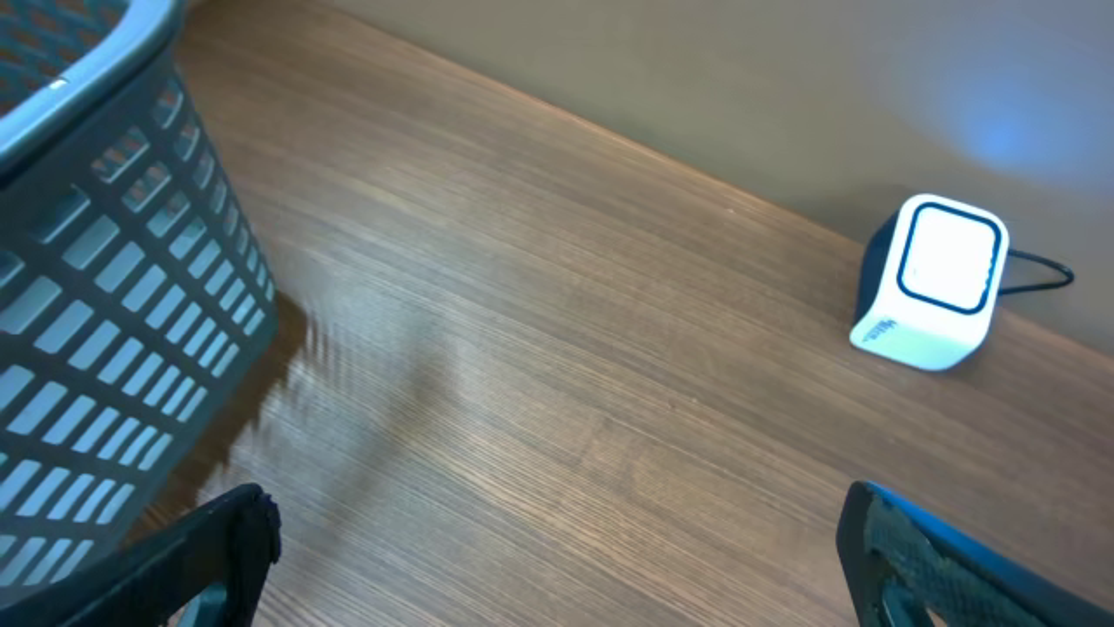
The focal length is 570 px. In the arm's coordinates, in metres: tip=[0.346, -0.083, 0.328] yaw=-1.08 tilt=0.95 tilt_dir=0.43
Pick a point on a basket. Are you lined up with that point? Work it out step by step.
Basket: at (136, 288)
Where the gripper would land if lowered vertically: (513, 591)
Error right in the image: about -0.206 m
Error up in the image: about 0.135 m
Image right, in the arm's axes = (cos(yaw), sin(yaw)) = (cos(-1.08), sin(-1.08)) = (0.471, -0.882)
Image up, in the arm's axes = (-sin(yaw), cos(yaw)) = (0.882, 0.471)
Move = error right * image right + error up * image up = -0.206 * (0.471, -0.882) + 0.135 * (0.882, 0.471) = (0.022, 0.245) m
New position = tip + move = (0.346, -0.083) + (0.022, 0.245) = (0.368, 0.162) m
Distance to move = sqrt(0.022^2 + 0.245^2) = 0.246 m
Lined up (within 0.02 m)? 0.246 >= 0.02, so no
